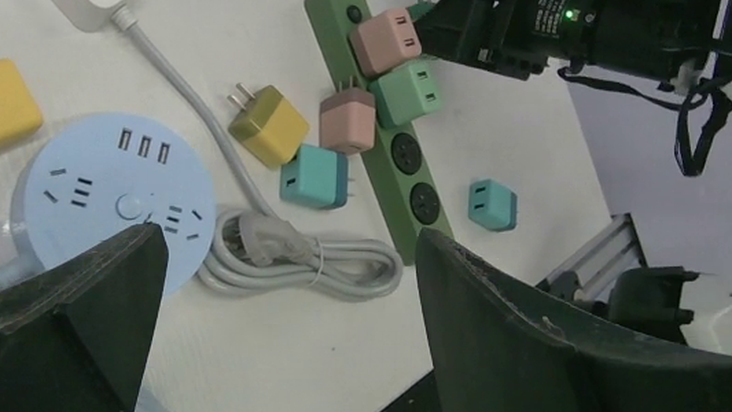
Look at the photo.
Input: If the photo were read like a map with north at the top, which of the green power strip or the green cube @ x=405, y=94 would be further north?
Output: The green cube.
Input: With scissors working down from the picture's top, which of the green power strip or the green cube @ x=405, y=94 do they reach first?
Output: The green cube.
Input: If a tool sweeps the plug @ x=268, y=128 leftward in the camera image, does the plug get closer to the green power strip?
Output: No.
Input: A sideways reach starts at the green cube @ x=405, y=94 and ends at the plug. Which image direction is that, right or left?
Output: Left.
